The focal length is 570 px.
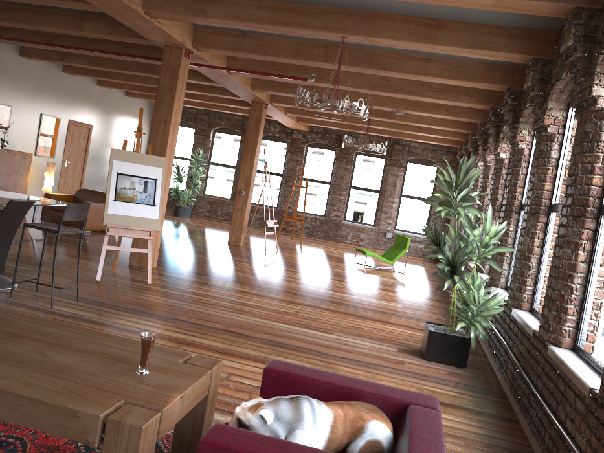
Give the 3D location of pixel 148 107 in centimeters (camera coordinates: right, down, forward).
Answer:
(-465, -362, 1724)

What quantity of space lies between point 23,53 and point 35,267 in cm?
655

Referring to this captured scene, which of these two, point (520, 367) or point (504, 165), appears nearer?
point (520, 367)

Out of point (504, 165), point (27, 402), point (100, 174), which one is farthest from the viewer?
point (100, 174)

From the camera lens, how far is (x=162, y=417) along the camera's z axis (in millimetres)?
2278

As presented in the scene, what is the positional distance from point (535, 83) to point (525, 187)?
163cm

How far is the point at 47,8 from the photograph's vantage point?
8087 millimetres

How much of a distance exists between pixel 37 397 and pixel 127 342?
820 mm

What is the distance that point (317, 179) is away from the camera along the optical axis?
17.0m

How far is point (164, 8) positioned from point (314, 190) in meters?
11.0

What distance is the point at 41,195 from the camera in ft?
42.8

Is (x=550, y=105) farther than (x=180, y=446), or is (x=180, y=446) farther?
(x=550, y=105)

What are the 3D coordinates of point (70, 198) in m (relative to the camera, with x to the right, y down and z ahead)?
(-4.45, -0.54, 10.98)

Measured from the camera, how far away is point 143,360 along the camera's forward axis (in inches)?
102

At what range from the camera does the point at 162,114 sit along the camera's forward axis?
783 cm

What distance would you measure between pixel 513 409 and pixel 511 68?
164 inches

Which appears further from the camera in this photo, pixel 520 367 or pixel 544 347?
pixel 520 367

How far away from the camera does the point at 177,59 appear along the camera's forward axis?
7.75 metres

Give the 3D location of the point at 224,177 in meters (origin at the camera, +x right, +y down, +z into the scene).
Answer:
(-2.38, -1.50, 17.49)

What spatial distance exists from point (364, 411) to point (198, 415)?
873 mm

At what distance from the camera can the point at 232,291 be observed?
24.5 ft

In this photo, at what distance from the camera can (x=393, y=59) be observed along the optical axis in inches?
284

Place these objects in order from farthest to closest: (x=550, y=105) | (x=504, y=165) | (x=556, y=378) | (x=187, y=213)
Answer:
1. (x=187, y=213)
2. (x=504, y=165)
3. (x=550, y=105)
4. (x=556, y=378)
